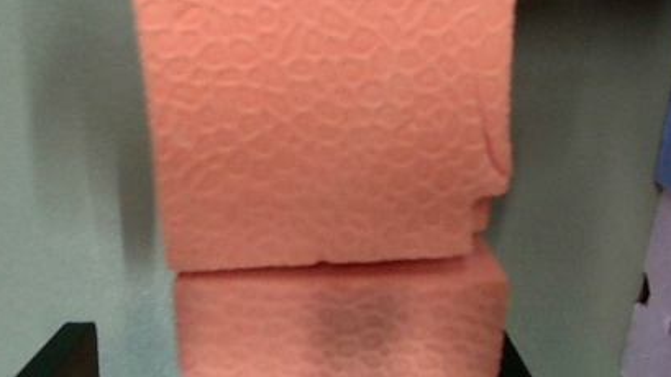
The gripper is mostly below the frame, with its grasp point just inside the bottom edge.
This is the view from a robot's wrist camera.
(1) What's the distance from the claw tips to the orange block @ (327, 36)? Give it in centimetres. Digits only.
Solution: 10.1
